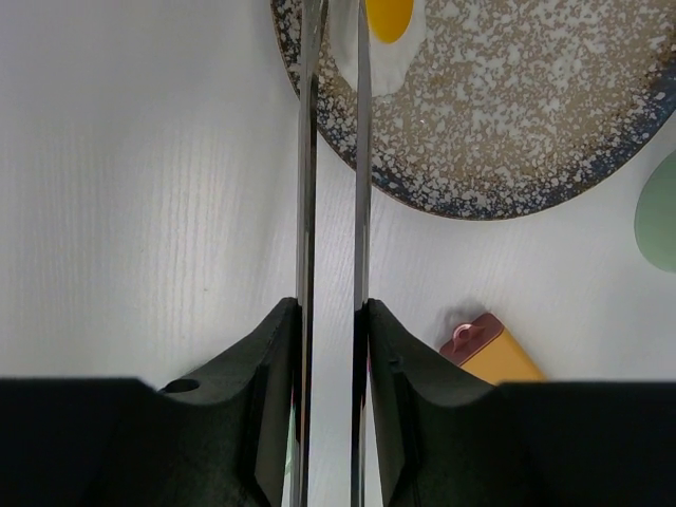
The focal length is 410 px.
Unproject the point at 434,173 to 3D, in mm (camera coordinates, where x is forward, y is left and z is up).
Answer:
(264, -61, 54)

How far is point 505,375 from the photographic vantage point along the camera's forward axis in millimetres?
299

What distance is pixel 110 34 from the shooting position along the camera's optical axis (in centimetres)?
22.6

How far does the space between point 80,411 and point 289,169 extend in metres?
0.238

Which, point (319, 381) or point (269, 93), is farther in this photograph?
point (319, 381)

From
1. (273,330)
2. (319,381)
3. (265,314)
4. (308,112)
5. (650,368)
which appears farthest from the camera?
(650,368)

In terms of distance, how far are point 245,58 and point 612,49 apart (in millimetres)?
227

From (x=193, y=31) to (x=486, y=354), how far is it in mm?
277

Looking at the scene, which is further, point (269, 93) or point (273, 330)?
point (269, 93)

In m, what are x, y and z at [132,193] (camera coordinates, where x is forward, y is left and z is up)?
(0.254, 0.128, 0.039)

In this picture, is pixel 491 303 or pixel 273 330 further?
pixel 491 303

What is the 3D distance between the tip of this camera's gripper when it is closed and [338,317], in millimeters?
150

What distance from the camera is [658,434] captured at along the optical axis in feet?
0.105

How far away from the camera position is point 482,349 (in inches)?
11.39

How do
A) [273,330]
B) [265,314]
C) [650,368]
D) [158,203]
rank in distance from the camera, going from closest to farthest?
1. [273,330]
2. [158,203]
3. [265,314]
4. [650,368]

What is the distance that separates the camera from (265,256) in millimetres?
276

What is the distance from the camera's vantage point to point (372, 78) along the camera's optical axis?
23.9cm

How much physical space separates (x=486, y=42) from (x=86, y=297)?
0.987 feet

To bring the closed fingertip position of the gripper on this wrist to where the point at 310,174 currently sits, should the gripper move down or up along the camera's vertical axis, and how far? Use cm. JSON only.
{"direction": "up", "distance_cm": 7.2}

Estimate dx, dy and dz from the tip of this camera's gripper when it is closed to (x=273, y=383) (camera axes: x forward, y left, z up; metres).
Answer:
(-0.073, 0.010, -0.004)

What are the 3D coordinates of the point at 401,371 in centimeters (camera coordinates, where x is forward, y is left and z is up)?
(8.3, -1.3, -2.3)

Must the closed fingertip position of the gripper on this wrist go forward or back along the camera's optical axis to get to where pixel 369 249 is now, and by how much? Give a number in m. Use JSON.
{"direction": "forward", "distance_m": 0.134}

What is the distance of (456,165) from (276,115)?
11.8 centimetres

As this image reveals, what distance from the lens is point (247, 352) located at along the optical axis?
0.095 m

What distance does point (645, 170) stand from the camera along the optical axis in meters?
0.291

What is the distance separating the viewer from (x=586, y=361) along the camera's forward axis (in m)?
0.337

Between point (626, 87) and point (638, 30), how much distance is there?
0.033m
